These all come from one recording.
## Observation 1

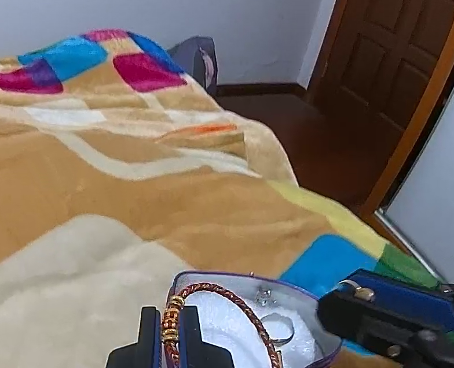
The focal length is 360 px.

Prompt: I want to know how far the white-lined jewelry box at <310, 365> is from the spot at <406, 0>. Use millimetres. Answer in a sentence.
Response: The distance separating the white-lined jewelry box at <310, 365> and the spot at <406, 0> is roughly 1895 millimetres.

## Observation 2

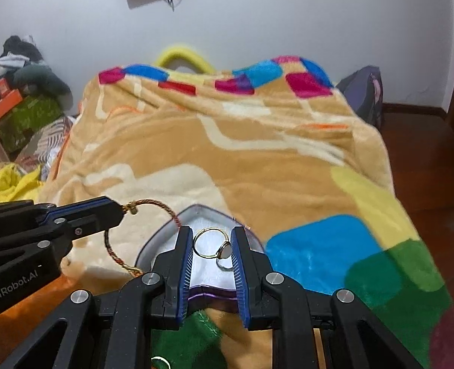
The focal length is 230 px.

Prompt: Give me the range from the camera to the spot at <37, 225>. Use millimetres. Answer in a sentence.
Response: From where the picture was taken, the spot at <37, 225> is about 112 millimetres away.

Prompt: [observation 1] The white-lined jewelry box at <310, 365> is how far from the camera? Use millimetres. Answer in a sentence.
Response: In camera coordinates, the white-lined jewelry box at <310, 365> has a depth of 155 millimetres.

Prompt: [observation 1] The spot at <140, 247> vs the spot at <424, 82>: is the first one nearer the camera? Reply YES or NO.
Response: YES.

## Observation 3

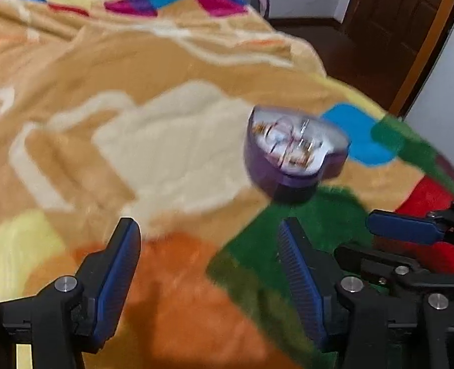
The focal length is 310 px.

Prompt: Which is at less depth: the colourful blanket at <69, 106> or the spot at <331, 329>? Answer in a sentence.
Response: Of the two, the colourful blanket at <69, 106> and the spot at <331, 329>, the one nearest the camera is the spot at <331, 329>.

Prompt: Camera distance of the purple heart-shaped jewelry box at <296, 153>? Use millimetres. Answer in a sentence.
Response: The purple heart-shaped jewelry box at <296, 153> appears at a camera distance of 262 millimetres.

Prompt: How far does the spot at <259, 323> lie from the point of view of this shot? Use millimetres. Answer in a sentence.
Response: The estimated depth of the spot at <259, 323> from the camera is 176 millimetres.

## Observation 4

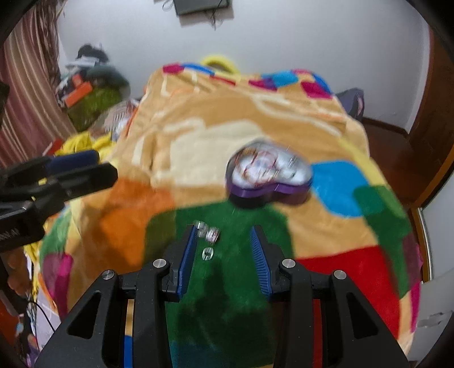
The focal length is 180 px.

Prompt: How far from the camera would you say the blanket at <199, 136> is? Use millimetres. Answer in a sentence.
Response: The image puts the blanket at <199, 136> at a depth of 300 millimetres.

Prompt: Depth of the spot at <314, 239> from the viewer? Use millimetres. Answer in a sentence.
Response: The camera is separated from the spot at <314, 239> by 148 millimetres.

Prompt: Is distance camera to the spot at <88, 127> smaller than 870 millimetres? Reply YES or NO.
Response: NO.

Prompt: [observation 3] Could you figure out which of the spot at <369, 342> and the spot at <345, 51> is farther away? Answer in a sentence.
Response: Checking the spot at <369, 342> against the spot at <345, 51>, the farther from the camera turns out to be the spot at <345, 51>.

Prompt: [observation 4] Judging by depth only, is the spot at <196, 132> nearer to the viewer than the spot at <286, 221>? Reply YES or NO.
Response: NO.

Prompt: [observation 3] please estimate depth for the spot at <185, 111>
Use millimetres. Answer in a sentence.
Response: The spot at <185, 111> lies at roughly 313 millimetres from the camera.

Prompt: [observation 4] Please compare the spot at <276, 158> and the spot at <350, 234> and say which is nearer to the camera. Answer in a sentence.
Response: Depth-wise, of the spot at <276, 158> and the spot at <350, 234>, the nearer is the spot at <350, 234>.

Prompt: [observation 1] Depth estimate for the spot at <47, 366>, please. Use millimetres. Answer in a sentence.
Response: The spot at <47, 366> has a depth from the camera of 151 millimetres.

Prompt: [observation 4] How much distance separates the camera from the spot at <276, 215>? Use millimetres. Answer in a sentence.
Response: Looking through the camera, the spot at <276, 215> is about 173 millimetres away.

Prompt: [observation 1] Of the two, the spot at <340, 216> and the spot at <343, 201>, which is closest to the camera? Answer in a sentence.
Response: Looking at the spot at <340, 216> and the spot at <343, 201>, the camera sits closer to the spot at <340, 216>.

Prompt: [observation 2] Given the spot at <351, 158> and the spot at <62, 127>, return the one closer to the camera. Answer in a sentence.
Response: In the comparison between the spot at <351, 158> and the spot at <62, 127>, the closer to the camera is the spot at <351, 158>.

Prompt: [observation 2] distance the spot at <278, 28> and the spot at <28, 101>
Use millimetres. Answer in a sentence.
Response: From the spot at <278, 28> to the spot at <28, 101> it is 1681 millimetres.

